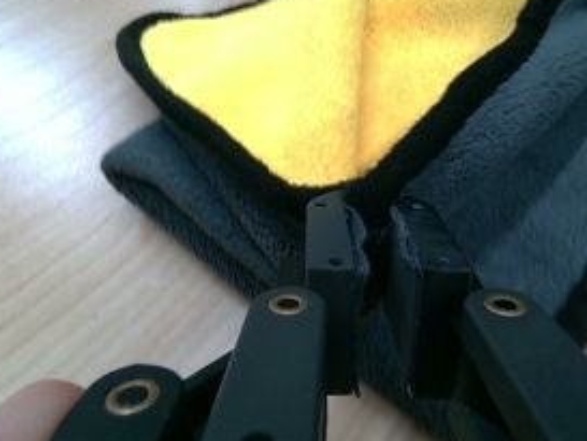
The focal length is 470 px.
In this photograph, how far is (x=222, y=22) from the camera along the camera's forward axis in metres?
0.221

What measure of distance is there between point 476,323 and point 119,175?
0.129 metres

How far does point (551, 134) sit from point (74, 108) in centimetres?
19.8

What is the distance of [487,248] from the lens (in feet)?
0.471

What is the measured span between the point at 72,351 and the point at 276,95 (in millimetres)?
105

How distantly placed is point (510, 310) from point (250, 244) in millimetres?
84

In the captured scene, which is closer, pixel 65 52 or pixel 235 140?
pixel 235 140

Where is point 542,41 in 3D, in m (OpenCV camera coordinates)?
(0.093, -0.067, 0.169)

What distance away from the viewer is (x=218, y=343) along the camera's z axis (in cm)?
13.7

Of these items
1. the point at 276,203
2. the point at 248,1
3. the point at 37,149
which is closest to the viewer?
the point at 276,203

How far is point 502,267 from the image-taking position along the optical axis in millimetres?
137

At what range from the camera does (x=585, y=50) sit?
16.1 centimetres

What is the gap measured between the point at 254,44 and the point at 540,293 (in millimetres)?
141

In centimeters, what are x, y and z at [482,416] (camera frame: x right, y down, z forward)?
(3.0, 3.1, 7.1)

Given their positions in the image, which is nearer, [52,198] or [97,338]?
[97,338]

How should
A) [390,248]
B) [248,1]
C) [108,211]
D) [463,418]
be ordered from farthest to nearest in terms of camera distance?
[248,1], [108,211], [390,248], [463,418]

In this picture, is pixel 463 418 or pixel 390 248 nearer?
pixel 463 418

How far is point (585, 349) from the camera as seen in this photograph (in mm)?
128

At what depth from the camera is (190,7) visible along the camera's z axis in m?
0.258

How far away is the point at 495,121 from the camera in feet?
0.480

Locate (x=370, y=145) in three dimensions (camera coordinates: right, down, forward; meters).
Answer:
(0.027, -0.026, 0.158)

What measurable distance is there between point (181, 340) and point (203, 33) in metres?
0.140

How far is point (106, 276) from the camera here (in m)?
0.154
